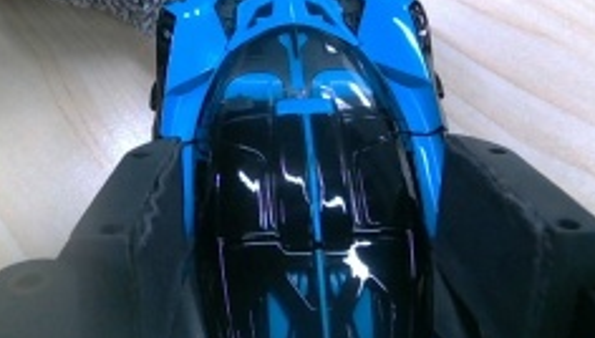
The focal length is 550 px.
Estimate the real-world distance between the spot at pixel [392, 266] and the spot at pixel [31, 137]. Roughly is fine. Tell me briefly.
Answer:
Best guess: 0.11 meters.
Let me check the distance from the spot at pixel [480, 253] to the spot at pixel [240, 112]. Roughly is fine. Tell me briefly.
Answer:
Best guess: 0.05 meters.
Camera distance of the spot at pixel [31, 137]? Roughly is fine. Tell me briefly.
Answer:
Roughly 0.14 meters.
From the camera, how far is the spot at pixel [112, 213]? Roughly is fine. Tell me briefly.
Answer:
Approximately 0.07 meters.
